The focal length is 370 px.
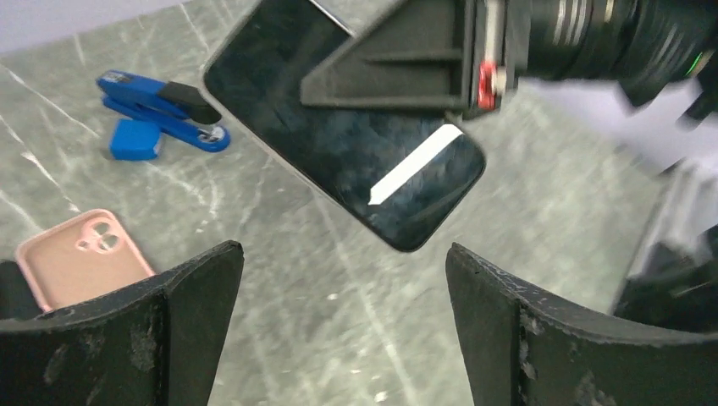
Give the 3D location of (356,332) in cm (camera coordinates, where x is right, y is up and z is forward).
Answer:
(-0.2, -11.6, 33.1)

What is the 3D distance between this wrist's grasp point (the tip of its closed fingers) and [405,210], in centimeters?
5.7

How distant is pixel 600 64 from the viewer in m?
0.183

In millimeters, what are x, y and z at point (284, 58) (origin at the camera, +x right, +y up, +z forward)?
(-37, 75, 186)

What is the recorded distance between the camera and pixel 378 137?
0.191 m

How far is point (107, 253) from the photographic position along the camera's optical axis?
0.322 m

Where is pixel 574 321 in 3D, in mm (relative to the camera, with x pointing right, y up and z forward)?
(43, -23, 72)

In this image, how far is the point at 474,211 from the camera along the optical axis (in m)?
0.437

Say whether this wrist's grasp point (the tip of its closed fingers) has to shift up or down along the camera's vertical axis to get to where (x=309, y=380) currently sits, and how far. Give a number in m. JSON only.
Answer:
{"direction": "down", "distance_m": 0.128}

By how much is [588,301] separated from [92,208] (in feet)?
1.706

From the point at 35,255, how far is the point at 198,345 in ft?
1.002

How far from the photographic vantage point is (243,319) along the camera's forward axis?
319 mm

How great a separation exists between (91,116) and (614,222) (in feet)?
2.132

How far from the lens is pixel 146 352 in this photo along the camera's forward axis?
0.082m

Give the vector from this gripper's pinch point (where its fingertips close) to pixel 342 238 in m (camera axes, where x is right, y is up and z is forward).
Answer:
(-0.010, -0.017, 0.233)

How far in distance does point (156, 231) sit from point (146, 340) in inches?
11.91

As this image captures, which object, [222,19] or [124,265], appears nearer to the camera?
[124,265]

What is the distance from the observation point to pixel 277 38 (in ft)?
0.605

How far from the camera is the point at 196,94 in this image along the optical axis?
37.3cm

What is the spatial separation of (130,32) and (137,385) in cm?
56.3

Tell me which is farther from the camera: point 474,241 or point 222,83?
point 474,241

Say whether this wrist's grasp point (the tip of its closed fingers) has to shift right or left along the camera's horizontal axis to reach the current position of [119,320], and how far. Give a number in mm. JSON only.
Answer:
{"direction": "left", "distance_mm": 42}

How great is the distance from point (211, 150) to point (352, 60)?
0.920 ft

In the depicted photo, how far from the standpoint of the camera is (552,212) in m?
0.460

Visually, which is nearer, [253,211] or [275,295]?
[275,295]

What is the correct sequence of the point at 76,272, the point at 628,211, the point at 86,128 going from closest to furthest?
1. the point at 76,272
2. the point at 86,128
3. the point at 628,211

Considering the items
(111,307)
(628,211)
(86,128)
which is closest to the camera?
(111,307)
